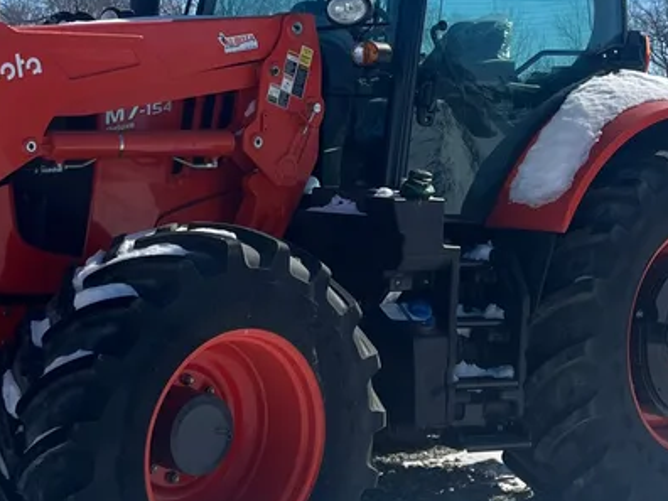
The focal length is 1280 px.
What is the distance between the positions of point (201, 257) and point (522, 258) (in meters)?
1.85

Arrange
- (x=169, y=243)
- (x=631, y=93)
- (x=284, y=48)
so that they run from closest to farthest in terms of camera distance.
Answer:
(x=169, y=243), (x=284, y=48), (x=631, y=93)

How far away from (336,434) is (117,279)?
914 millimetres

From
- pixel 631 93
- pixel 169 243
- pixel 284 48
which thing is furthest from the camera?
pixel 631 93

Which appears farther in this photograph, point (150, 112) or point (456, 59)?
point (456, 59)

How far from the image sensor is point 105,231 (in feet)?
14.1

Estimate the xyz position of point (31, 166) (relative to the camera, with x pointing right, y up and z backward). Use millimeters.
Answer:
(-986, 275, -4160)

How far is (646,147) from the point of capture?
5.44 meters

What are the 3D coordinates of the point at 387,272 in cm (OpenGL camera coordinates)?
(19, -8, -464)

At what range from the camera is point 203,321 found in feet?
12.1

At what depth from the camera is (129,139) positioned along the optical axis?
4.15 m

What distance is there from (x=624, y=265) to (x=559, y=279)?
0.26 m

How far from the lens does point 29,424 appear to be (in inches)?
137

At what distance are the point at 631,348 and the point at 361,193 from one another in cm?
143

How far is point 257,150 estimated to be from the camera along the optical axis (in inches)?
176

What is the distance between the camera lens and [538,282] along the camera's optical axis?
202 inches

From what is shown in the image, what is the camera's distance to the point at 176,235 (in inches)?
150

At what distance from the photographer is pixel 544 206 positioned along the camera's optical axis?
197 inches

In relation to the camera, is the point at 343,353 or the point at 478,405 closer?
the point at 343,353

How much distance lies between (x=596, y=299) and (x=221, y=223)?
1672 mm

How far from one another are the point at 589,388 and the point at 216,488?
1619 millimetres

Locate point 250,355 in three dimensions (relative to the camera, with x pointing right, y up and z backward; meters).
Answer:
(-0.26, -0.33, -4.04)
